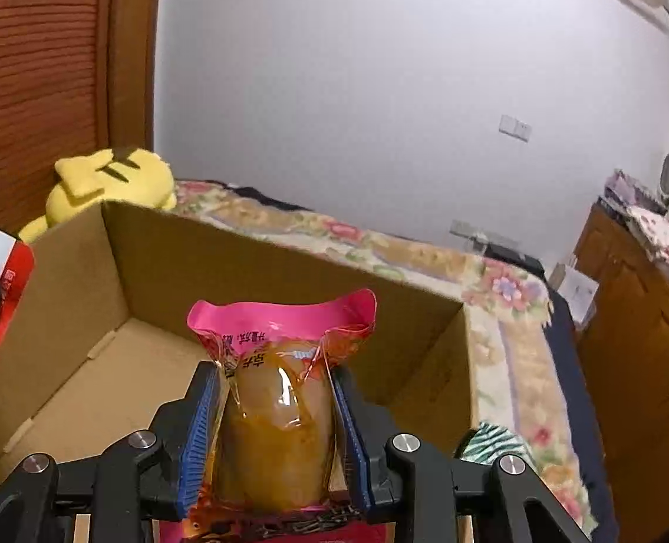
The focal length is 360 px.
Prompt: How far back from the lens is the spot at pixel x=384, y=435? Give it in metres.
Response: 0.086 m

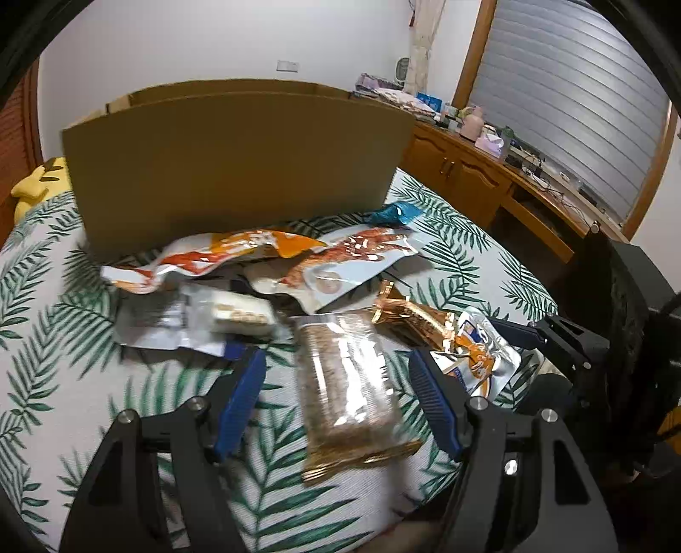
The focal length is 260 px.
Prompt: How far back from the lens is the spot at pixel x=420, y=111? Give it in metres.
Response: 1.407 m

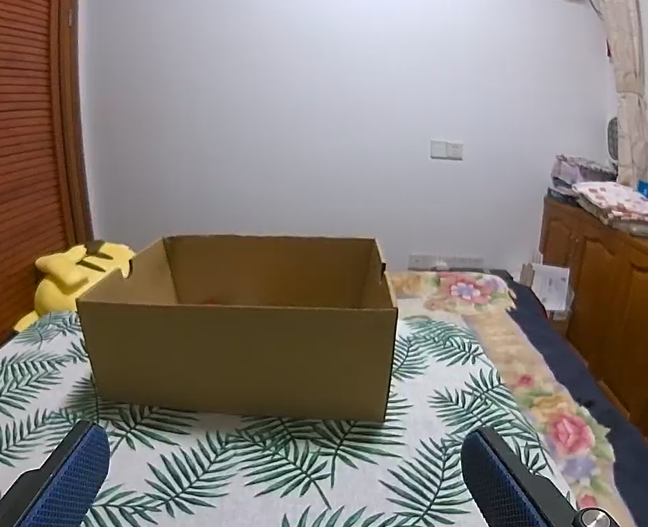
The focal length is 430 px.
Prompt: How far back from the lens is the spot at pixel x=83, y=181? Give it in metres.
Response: 2.081 m

